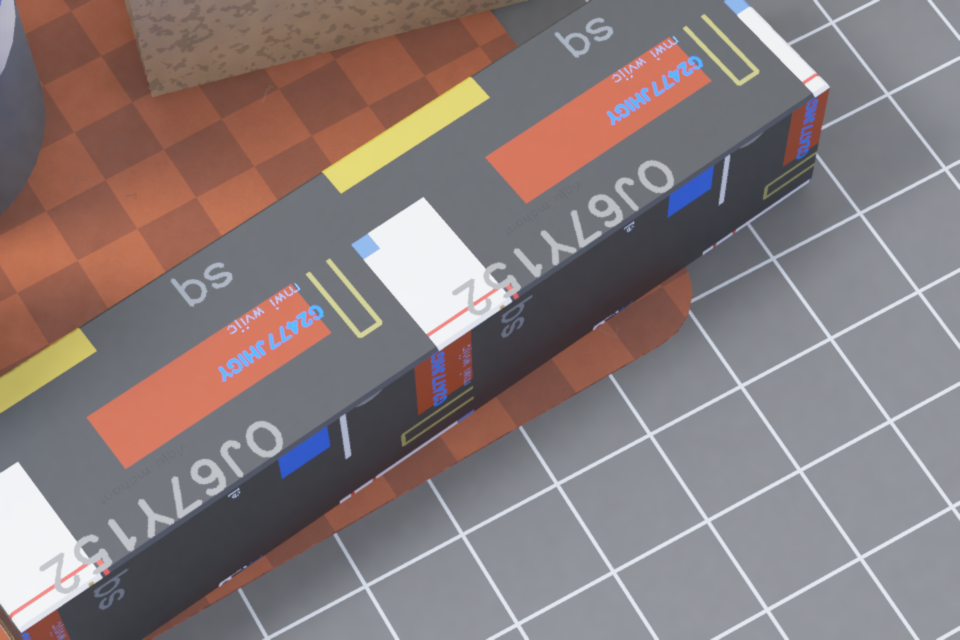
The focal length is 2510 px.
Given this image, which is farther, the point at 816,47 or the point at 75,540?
the point at 816,47

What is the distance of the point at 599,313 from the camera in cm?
54.6

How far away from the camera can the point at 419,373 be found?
1.666 feet

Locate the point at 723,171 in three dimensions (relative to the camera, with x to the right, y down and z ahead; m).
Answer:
(0.052, -0.031, 0.531)

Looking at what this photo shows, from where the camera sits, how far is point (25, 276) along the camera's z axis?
56.0 centimetres

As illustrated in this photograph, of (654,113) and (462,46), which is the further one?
(462,46)

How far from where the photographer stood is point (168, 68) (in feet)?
1.879

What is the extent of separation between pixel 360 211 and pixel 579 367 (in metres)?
0.063

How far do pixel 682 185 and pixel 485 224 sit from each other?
1.66 inches

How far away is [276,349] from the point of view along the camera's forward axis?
1.658ft

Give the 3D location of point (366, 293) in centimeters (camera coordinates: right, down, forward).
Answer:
(-2.3, -0.5, 51.1)

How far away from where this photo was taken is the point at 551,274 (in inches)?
20.21

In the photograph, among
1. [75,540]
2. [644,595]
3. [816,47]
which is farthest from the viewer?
[816,47]

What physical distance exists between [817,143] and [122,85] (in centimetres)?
16.1

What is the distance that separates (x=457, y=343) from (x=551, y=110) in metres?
0.057

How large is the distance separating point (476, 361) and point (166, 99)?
0.111 metres

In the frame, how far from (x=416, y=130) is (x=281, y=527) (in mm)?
88

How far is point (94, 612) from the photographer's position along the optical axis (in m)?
0.493

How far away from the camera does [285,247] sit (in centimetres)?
51.6

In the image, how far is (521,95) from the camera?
533mm

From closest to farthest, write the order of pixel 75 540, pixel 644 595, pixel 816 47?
pixel 75 540, pixel 644 595, pixel 816 47

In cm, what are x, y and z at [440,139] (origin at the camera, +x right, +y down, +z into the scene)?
(-0.8, -3.8, 52.8)
